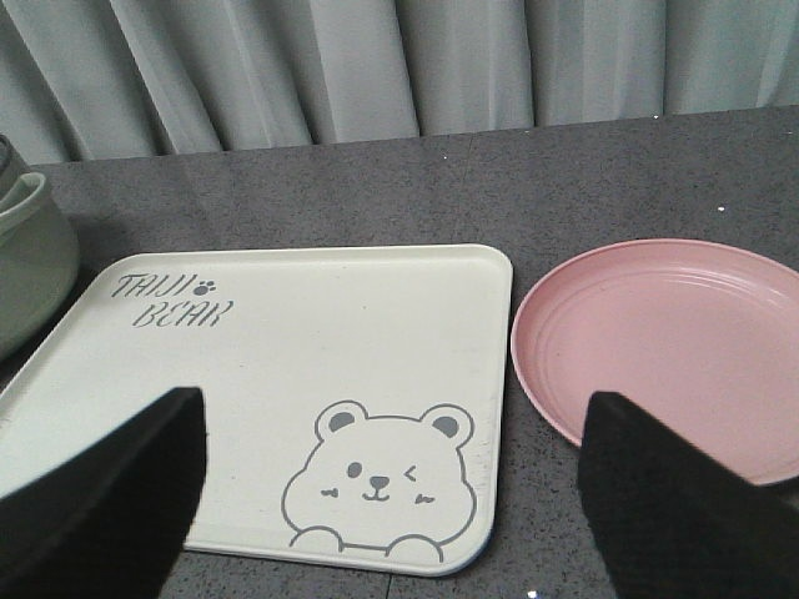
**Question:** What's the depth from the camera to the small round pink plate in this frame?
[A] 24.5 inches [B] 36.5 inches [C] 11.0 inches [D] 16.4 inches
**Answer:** [D]

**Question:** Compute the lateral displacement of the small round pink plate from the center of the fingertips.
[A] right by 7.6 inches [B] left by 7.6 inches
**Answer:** [A]

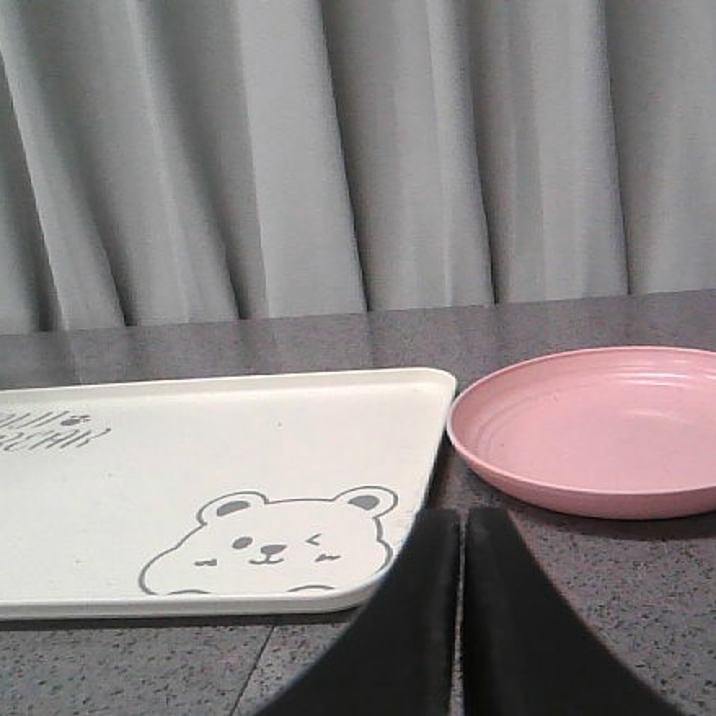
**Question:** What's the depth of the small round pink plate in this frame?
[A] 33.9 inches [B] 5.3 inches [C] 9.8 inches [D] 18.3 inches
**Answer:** [D]

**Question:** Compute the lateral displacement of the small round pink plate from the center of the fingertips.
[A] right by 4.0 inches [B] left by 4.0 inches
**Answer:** [A]

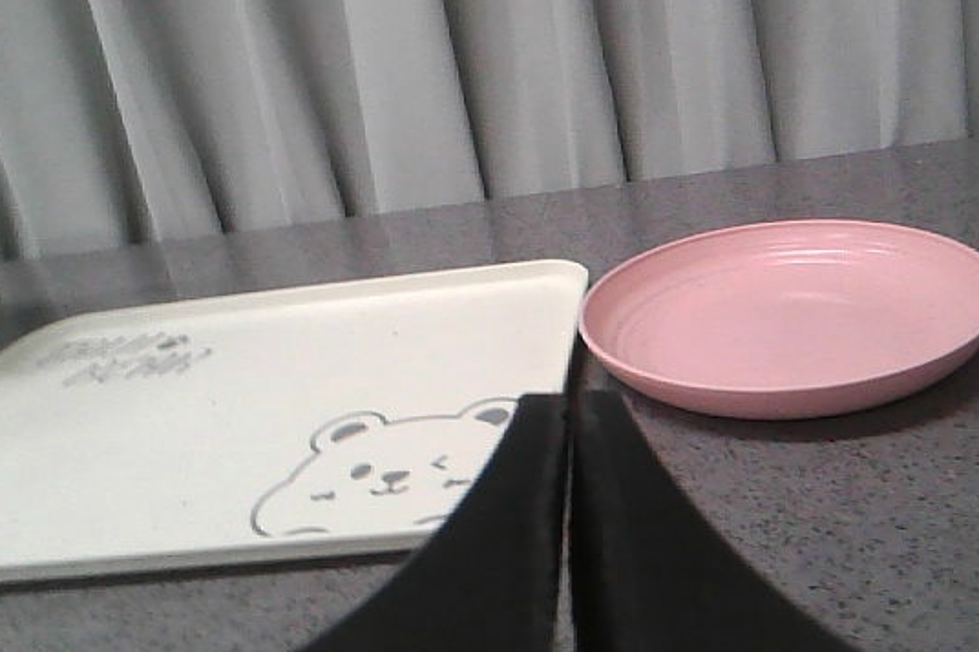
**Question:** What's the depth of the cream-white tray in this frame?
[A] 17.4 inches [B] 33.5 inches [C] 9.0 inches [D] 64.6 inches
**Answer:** [A]

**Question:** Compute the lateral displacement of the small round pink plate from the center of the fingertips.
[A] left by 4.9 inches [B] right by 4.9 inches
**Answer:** [B]

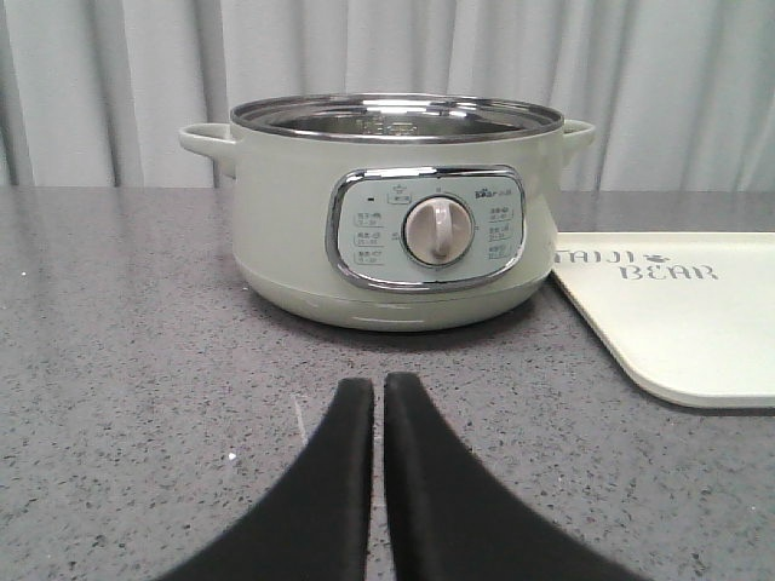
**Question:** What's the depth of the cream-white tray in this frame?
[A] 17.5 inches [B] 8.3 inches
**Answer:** [A]

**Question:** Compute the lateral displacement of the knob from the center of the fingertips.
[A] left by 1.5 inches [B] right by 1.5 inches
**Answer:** [B]

